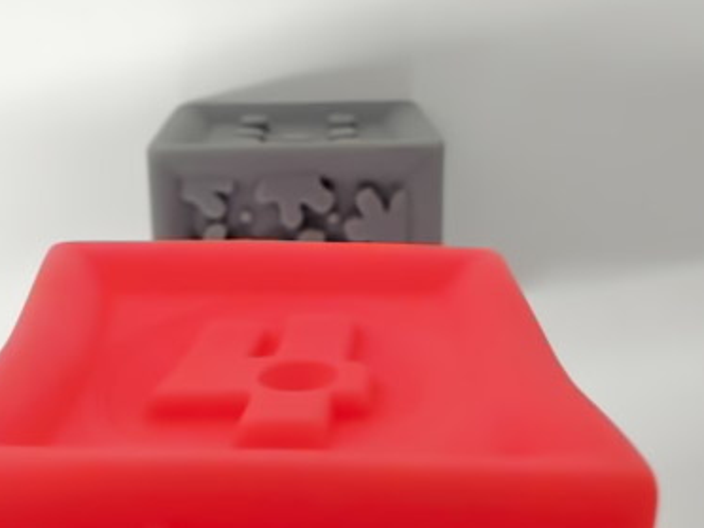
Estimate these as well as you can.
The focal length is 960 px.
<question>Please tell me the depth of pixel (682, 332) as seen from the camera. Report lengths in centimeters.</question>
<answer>24.5 centimeters</answer>
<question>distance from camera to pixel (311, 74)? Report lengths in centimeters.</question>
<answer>22.1 centimeters</answer>
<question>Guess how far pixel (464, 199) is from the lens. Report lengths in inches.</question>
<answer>9.1 inches</answer>
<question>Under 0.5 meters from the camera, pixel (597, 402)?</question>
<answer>Yes</answer>
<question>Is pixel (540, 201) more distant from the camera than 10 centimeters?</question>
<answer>Yes</answer>
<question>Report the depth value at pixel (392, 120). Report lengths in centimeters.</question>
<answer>21.7 centimeters</answer>
